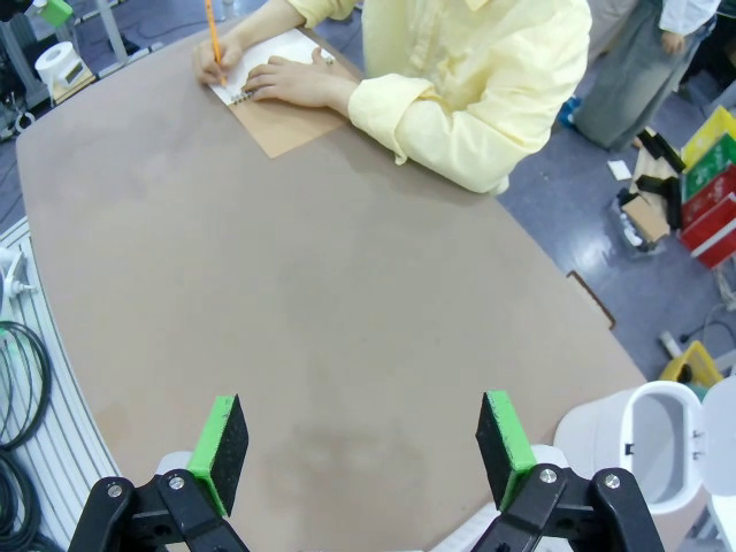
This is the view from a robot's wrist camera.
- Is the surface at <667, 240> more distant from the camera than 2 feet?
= Yes
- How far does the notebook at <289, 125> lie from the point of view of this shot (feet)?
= 1.9
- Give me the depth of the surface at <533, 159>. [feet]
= 6.0
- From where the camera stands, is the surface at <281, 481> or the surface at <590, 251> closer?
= surface at <281, 481>
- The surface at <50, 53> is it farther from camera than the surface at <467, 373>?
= Yes
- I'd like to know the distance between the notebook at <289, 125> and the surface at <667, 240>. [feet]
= 6.6
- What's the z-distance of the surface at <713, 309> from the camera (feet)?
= 5.3
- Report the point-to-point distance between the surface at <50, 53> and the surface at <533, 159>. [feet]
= 7.7
